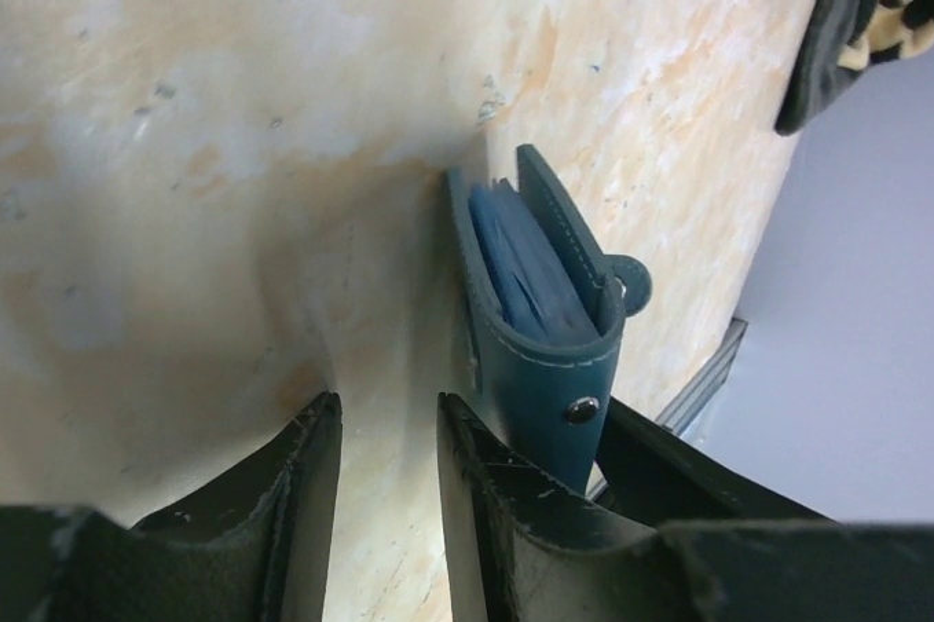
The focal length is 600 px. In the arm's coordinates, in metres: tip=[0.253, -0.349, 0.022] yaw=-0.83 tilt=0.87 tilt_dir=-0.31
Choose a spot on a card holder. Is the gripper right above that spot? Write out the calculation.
Card holder: pixel (542, 381)
Where the gripper would land: (350, 388)
Offset right in the image ≈ -0.003 m
Offset up in the image ≈ 0.027 m
Image right, in the arm's axes = (cos(yaw), sin(yaw)) = (cos(-0.83), sin(-0.83)) = (0.675, -0.738)
Image up, in the arm's axes = (-sin(yaw), cos(yaw)) = (0.738, 0.675)
Move = offset right · image right + offset up · image up = -0.003 · (0.675, -0.738) + 0.027 · (0.738, 0.675) = (0.018, 0.020) m
Target = tip + move = (0.253, -0.349) + (0.018, 0.020) = (0.271, -0.329) m
Length of the move = √(0.018² + 0.020²) = 0.027 m
Lined up (within 0.02 m)? 0.027 ≥ 0.02, so no
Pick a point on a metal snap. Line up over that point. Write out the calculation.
Metal snap: pixel (582, 409)
Where the gripper would land: (350, 388)
Offset right in the image ≈ 0.001 m
Offset up in the image ≈ 0.022 m (measured in the arm's xy plane; from this camera angle, the point appears below the landing spot)
Image right, in the arm's axes = (cos(yaw), sin(yaw)) = (cos(-0.83), sin(-0.83)) = (0.675, -0.738)
Image up, in the arm's axes = (-sin(yaw), cos(yaw)) = (0.738, 0.675)
Move = offset right · image right + offset up · image up = 0.001 · (0.675, -0.738) + 0.022 · (0.738, 0.675) = (0.017, 0.014) m
Target = tip + move = (0.253, -0.349) + (0.017, 0.014) = (0.270, -0.335) m
Length of the move = √(0.017² + 0.014²) = 0.022 m
Lined up to begin with (within 0.02 m)? 0.022 ≥ 0.02, so no
